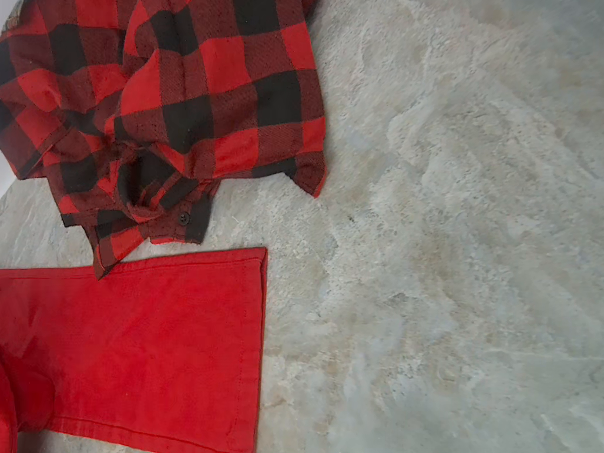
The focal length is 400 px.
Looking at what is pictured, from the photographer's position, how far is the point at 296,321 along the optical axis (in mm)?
314

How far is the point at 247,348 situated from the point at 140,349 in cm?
13.0

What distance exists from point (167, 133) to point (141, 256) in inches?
6.22

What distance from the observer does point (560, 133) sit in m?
0.280

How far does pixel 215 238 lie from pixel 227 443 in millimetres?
172

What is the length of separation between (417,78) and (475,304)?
16.3 cm

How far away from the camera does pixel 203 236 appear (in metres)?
0.373

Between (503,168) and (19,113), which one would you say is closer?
(503,168)

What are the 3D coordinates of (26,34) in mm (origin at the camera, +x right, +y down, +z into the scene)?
(-266, -174, 361)

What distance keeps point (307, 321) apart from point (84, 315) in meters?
0.286

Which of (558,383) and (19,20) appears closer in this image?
(558,383)

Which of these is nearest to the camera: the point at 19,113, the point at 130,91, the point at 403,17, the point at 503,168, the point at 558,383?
the point at 558,383

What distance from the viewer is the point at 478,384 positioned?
0.254 metres

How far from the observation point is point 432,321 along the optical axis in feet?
0.904

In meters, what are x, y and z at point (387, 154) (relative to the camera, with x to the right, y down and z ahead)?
(0.060, -0.048, 0.322)

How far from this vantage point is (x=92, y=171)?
416 millimetres

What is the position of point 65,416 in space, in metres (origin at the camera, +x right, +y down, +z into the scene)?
(-0.269, 0.203, 0.393)

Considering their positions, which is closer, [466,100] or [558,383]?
[558,383]

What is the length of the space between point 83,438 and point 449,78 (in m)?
0.464

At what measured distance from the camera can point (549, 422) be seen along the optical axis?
237 millimetres

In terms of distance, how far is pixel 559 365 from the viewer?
24.3 centimetres

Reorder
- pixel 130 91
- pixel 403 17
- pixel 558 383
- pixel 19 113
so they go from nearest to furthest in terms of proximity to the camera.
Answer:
1. pixel 558 383
2. pixel 130 91
3. pixel 403 17
4. pixel 19 113

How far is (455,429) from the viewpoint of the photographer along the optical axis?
252 millimetres
